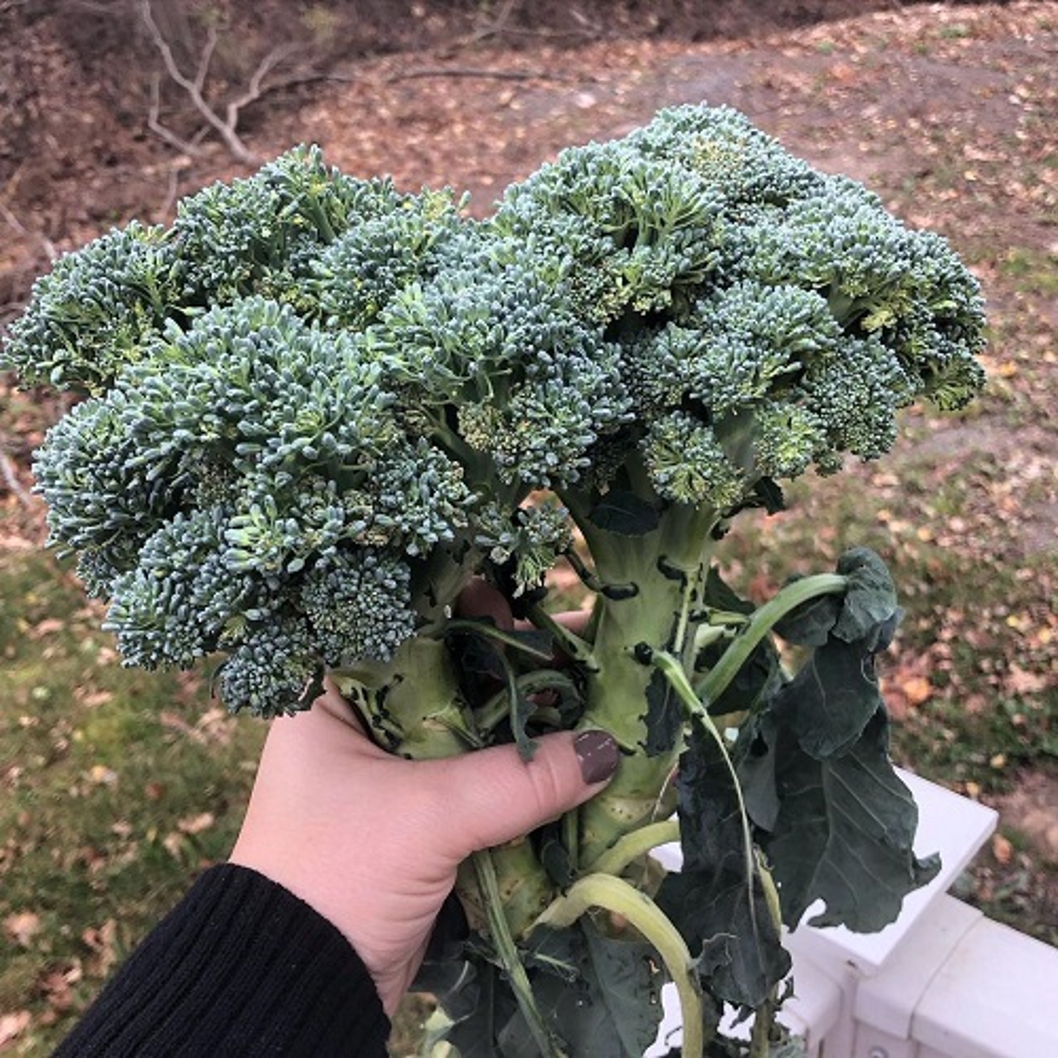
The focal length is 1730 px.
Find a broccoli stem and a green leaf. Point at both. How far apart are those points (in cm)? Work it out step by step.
Broccoli stem: at (627, 665), depth ≈ 58.0 cm
Green leaf: at (720, 883), depth ≈ 57.5 cm
Offset across the image ≈ 7.8 cm
Depth offset = 58.0 − 57.5 = 0.5 cm
Straight-line distance = √(offset across the image² + depth offset²) = √(7.8² + 0.5²) = 7.8 cm
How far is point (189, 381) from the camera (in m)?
0.473
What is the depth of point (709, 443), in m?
0.510
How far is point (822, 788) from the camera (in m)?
0.598
